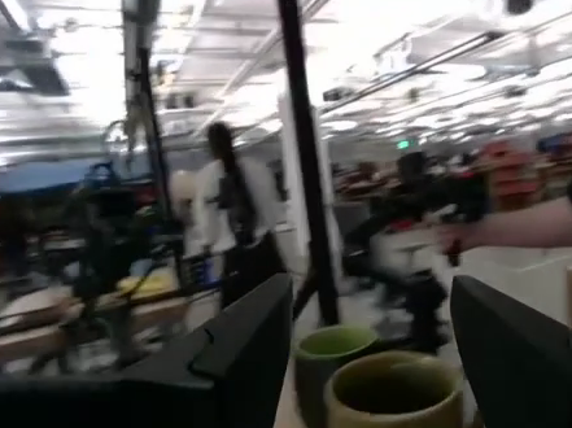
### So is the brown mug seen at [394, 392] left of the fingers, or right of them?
right

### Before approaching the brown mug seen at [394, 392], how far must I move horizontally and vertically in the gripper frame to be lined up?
right 3.4cm, down 19.9cm

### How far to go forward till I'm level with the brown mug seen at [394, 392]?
roughly 18.7cm

